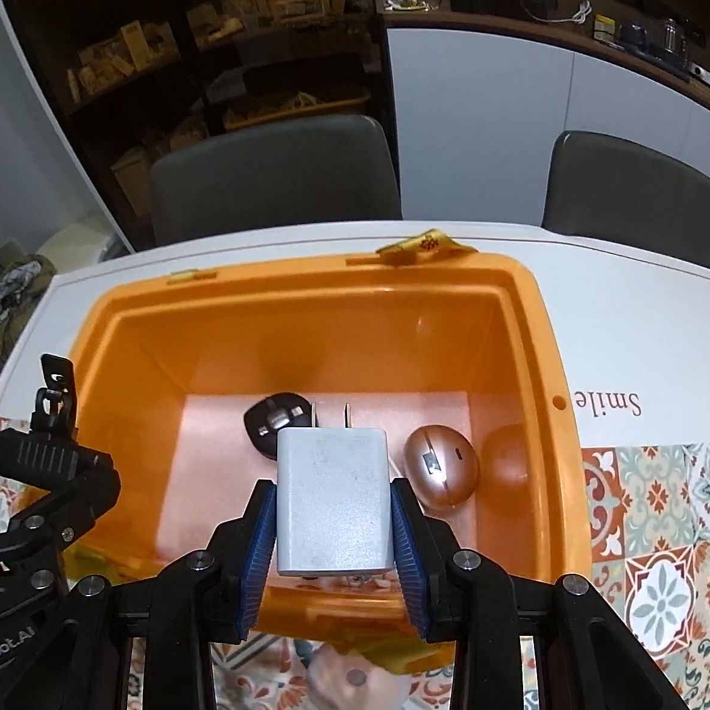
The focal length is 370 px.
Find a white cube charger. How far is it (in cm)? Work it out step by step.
Location: (334, 521)
Opposite edges: (276, 502), (390, 499)
Apparent size = √((390 − 276)² + (502 − 499)²) = 114 px
True size ≈ 3.5 cm
Depth = focal length × true size / apparent size = 370 × 3.5 / 114 = 11.4 cm
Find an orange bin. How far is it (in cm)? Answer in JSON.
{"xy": [451, 342], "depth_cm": 23.8}
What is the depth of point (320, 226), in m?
0.453
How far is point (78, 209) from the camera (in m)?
1.177
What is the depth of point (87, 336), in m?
0.217
